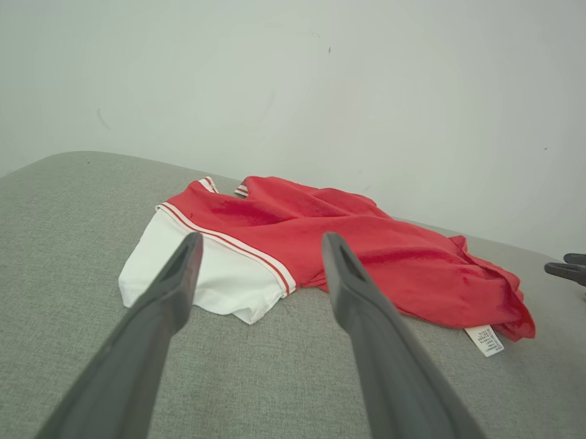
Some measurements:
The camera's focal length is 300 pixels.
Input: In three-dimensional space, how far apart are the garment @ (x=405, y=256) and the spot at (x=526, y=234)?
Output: It comes to 27.1 inches.
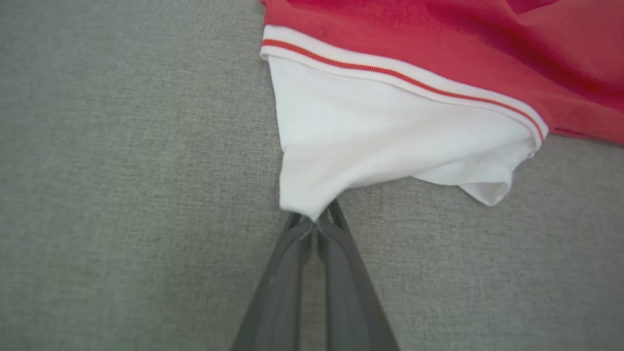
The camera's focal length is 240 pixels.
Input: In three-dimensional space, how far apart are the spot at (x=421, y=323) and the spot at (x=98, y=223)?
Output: It comes to 5.2 inches.
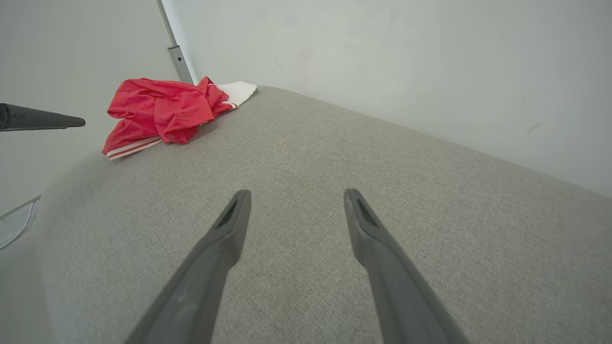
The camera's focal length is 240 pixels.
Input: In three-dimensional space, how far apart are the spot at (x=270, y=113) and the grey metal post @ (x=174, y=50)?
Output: It comes to 28.0 inches.
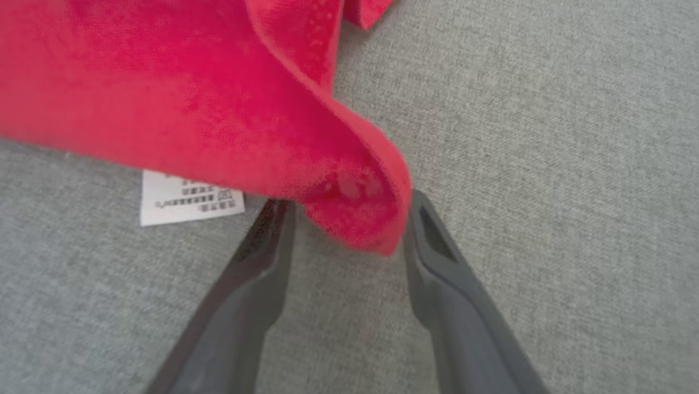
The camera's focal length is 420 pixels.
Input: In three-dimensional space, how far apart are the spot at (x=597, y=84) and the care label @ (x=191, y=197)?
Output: It comes to 5.3 inches.
